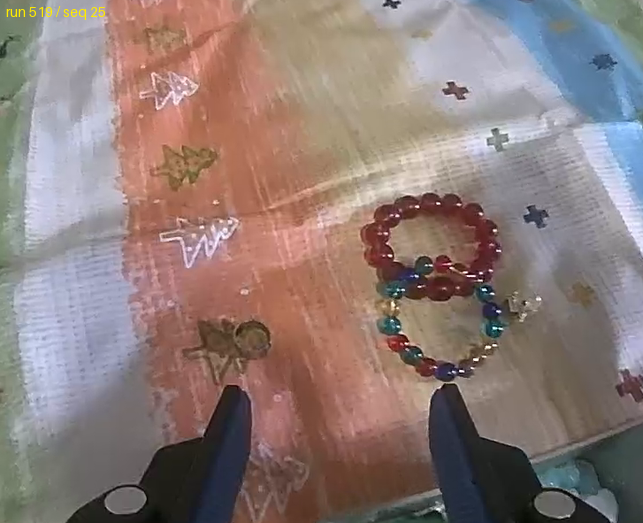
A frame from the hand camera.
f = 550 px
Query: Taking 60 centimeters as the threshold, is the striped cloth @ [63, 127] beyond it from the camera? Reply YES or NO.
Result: NO
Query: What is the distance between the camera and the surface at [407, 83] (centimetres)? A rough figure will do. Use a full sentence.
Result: The surface at [407, 83] has a depth from the camera of 36 centimeters.
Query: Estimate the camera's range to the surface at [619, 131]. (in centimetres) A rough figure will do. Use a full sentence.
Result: The estimated depth of the surface at [619, 131] from the camera is 34 centimeters.
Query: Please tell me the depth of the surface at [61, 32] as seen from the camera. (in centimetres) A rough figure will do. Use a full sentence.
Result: From where the picture was taken, the surface at [61, 32] is about 40 centimeters away.
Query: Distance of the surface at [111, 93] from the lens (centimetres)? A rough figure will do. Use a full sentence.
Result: From the viewpoint of this photo, the surface at [111, 93] is 36 centimeters away.
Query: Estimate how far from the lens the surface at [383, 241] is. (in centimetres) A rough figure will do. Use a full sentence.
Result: From the viewpoint of this photo, the surface at [383, 241] is 30 centimeters away.
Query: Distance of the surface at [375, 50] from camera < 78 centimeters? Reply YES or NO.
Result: YES
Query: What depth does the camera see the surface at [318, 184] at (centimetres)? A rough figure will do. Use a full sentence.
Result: The depth of the surface at [318, 184] is 31 centimeters.
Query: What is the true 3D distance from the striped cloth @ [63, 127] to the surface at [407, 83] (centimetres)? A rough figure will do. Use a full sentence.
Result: The striped cloth @ [63, 127] and the surface at [407, 83] are 24 centimeters apart.
